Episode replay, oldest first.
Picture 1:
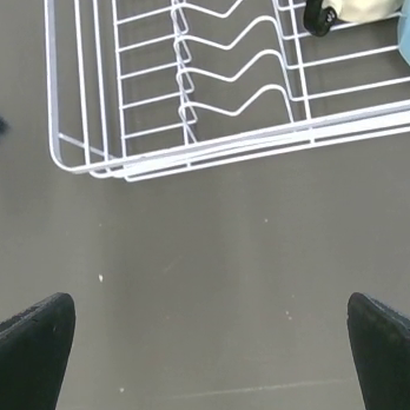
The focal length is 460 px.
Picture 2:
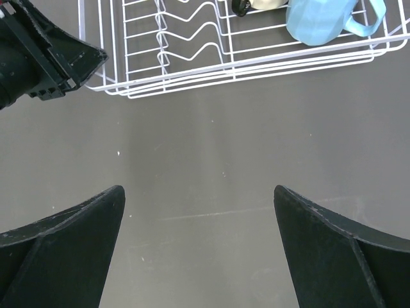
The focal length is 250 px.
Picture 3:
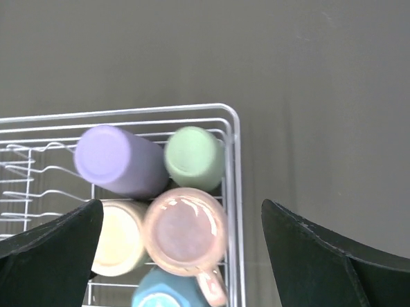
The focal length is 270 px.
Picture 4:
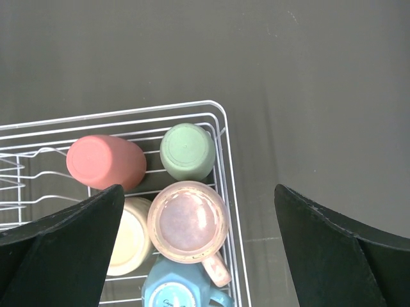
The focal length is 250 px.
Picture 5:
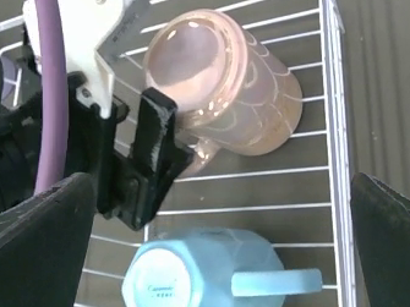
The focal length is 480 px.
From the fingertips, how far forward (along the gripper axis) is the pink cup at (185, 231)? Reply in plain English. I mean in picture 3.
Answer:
The pink cup at (185, 231): 0.039 m.
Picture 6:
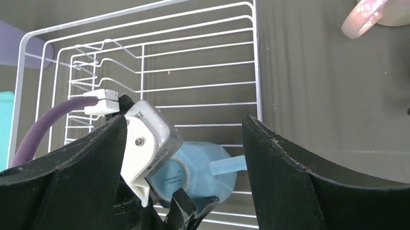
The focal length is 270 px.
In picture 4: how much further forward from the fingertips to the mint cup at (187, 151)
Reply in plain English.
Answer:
Around 0.100 m forward.
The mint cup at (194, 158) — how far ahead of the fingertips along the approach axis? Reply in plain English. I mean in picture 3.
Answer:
Approx. 0.106 m.
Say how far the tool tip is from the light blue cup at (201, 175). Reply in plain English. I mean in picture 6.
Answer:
roughly 0.148 m
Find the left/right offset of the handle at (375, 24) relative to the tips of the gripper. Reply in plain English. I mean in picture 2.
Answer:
Estimate: 0.216 m right.
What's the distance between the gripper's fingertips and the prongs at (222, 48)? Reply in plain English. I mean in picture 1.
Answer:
Around 0.359 m, I'd say.
